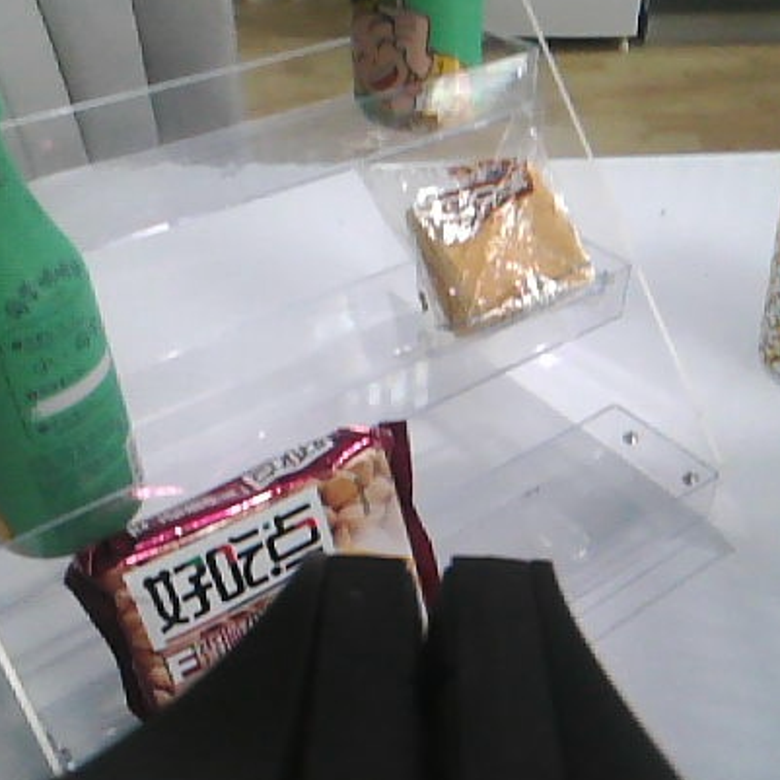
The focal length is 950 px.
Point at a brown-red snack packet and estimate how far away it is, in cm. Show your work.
Location: (170, 588)
Edges: (100, 630), (412, 504)
Apparent span = √((412 − 100)² + (630 − 504)²) = 336 px
Physical span ≈ 13.4 cm
Distance = focal length × physical span / apparent span = 950 × 13.4 / 336 = 37.9 cm
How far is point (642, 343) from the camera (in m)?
0.666
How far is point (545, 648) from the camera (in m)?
0.096
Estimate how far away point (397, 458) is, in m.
0.404
